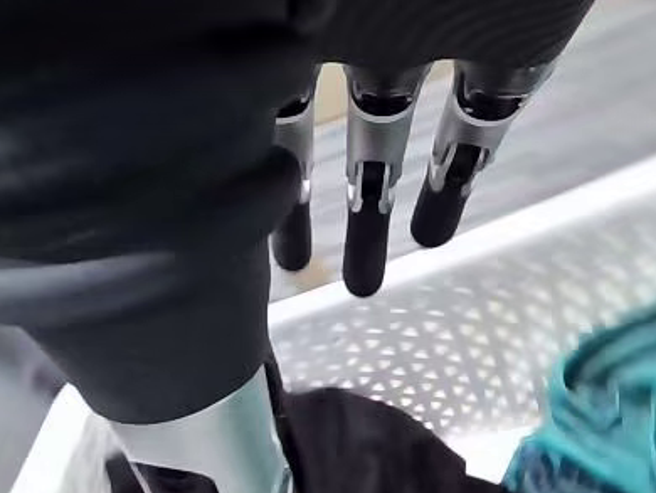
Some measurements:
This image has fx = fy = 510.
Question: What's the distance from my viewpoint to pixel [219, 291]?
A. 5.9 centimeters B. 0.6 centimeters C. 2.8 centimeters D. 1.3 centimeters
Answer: A. 5.9 centimeters

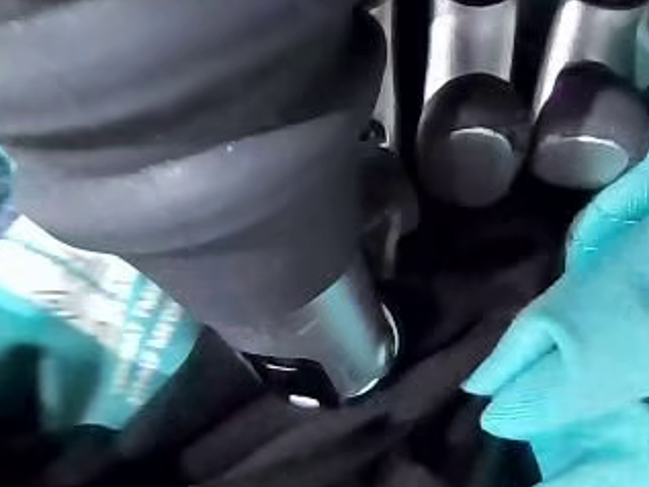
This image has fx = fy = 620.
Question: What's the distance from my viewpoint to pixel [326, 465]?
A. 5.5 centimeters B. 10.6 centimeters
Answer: B. 10.6 centimeters

